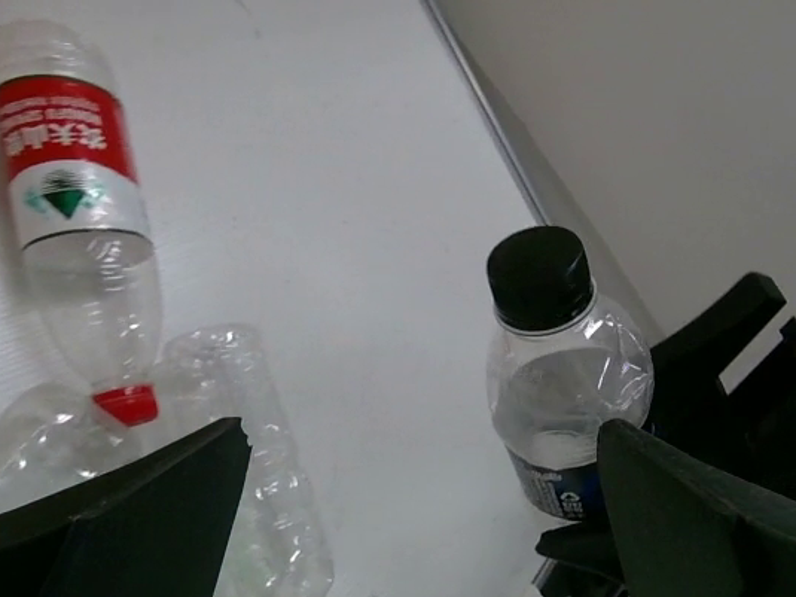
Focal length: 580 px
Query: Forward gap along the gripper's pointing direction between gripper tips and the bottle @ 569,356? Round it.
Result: Estimated 0.03m.
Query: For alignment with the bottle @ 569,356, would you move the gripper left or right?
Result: Right, no doubt.
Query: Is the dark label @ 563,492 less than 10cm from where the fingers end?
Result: yes
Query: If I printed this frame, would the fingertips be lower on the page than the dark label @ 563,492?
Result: No.
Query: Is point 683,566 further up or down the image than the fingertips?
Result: Point 683,566 is further down in the image.
